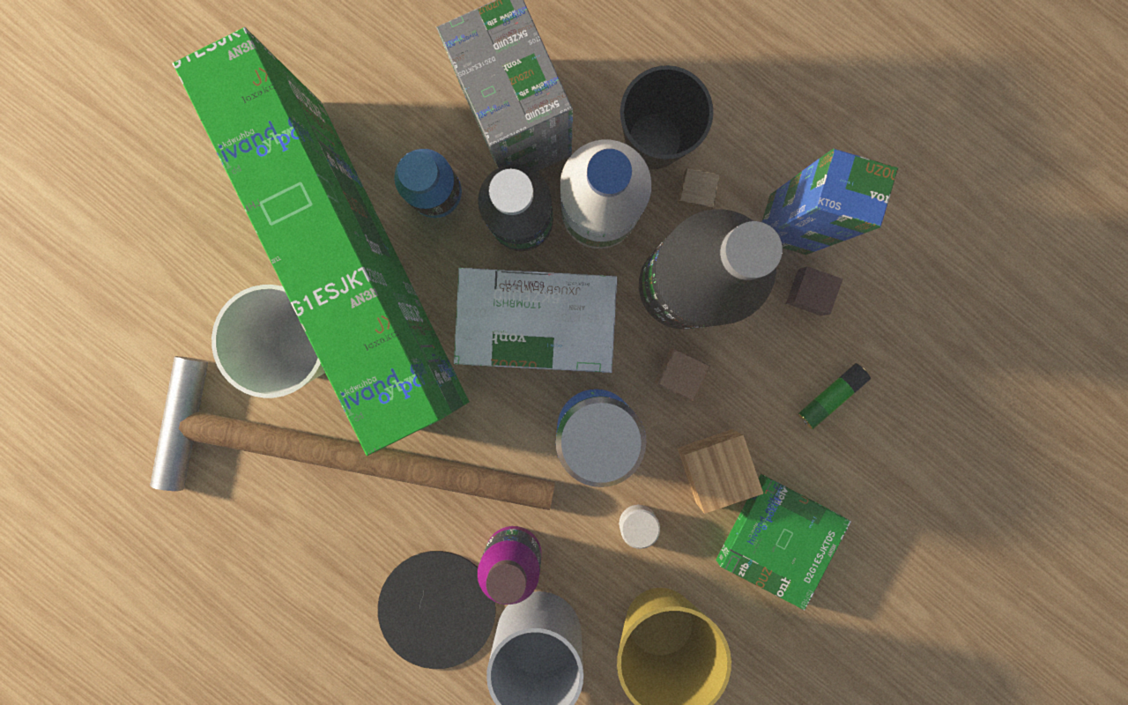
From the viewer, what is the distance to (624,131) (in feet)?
2.284

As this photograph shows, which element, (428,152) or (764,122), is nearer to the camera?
(428,152)

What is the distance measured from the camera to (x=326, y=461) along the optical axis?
77.3 centimetres

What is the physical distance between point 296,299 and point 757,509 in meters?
0.407

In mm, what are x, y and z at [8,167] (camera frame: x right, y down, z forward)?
(-475, -158, 795)

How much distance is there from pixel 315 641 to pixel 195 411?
222 mm

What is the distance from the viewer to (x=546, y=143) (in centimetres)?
70.3

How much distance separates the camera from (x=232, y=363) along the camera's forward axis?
699 mm

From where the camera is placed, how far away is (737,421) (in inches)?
31.34

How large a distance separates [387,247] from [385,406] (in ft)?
0.645

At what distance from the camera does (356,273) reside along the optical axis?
23.82 inches

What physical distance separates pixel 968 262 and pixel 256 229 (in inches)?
22.71

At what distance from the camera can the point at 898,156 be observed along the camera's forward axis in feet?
2.603

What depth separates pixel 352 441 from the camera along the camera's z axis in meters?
0.797

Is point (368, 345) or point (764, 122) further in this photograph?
point (764, 122)

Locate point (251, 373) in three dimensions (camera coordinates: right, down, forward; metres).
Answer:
(-0.241, 0.016, 0.718)

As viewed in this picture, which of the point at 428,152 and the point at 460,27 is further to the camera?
the point at 428,152
